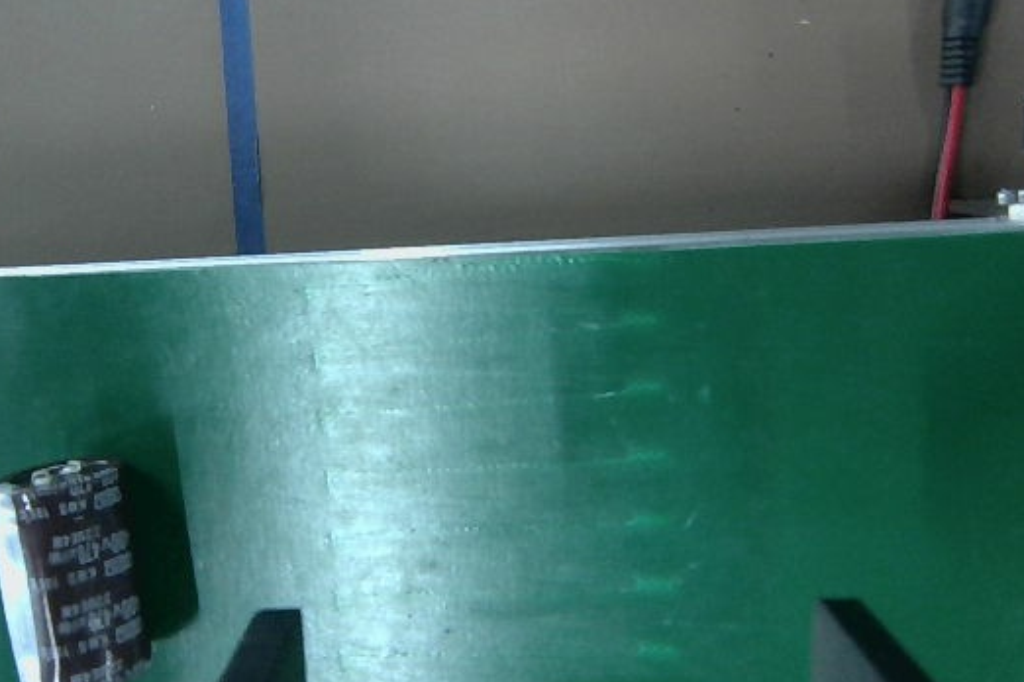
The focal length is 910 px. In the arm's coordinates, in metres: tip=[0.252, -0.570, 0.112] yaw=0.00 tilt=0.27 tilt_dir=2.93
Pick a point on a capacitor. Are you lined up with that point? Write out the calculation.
Capacitor: pixel (59, 530)
Where the gripper would land: (595, 545)
Offset right in the image ≈ -0.128 m
Offset up in the image ≈ 0.002 m
Image right, in the arm's axes = (cos(yaw), sin(yaw)) = (cos(0.00), sin(0.00)) = (1.000, 0.000)
Image up, in the arm's axes = (-sin(yaw), cos(yaw)) = (0.000, 1.000)
Move = offset right · image right + offset up · image up = -0.128 · (1.000, 0.000) + 0.002 · (0.000, 1.000) = (-0.128, 0.002) m
Goal = tip + move = (0.252, -0.570) + (-0.128, 0.002) = (0.124, -0.568) m
Length of the move = √((-0.128)² + 0.002²) = 0.128 m
Lined up (within 0.02 m)? 0.128 ≥ 0.02, so no
